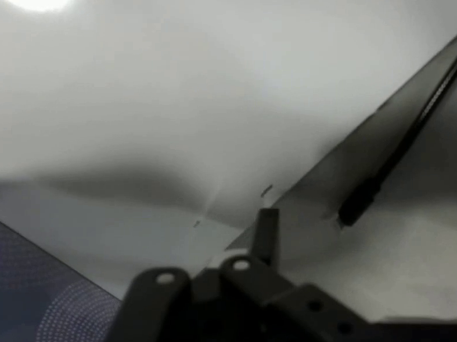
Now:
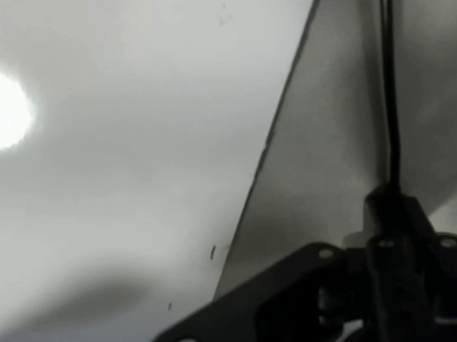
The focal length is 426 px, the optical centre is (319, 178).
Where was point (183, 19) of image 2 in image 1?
out of view
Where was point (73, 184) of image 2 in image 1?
[174, 63]
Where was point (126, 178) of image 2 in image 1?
[227, 82]
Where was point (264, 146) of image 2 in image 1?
[373, 111]
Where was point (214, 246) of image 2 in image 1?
[271, 185]
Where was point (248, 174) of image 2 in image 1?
[343, 131]
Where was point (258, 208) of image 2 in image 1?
[330, 168]
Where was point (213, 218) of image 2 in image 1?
[285, 159]
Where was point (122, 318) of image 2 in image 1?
[143, 215]
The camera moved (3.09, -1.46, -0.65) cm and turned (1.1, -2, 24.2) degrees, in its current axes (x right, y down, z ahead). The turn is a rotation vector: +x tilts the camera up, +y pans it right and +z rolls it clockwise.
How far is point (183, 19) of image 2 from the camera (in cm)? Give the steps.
In image 1: out of view, so can't triangulate
Estimated depth ≈ 11.9 cm
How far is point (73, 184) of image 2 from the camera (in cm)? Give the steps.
In image 1: (174, 63)
Lens distortion: small
Corrected for the turn = (174, 63) rotated by (-1.1, 2, -24.2) degrees = (158, 138)
Shift in x = 158 - 73 = 85 px
Pixels from centre = 158 - 319 = -161 px
Depth = (focal length × move right - pixels from centre × move ahead) / shift = (426 × 3.09 - (-161) × (-0.65)) / 85 = (1316.34 - 104.65) / 85 = 1211.69 / 85 = 14.3 cm
